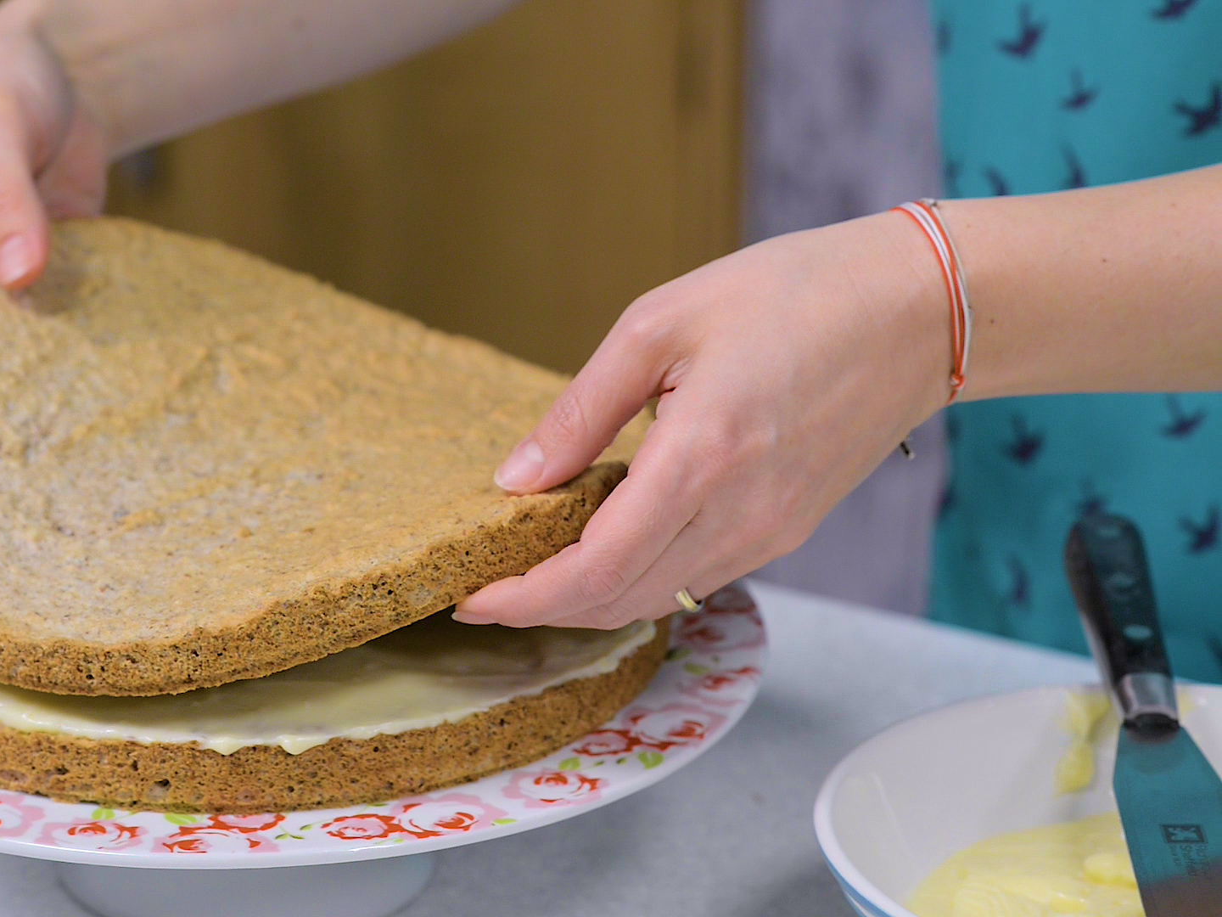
Of the two, the cake stand and the top cake layer at column 170, row 467, the farther is the top cake layer.
Of the two, the red and white bracelet and point column 15, row 451, the farther is point column 15, row 451.
Of the two, the golden brown cake crust at column 221, row 771 and point column 961, row 138, the farther is point column 961, row 138.
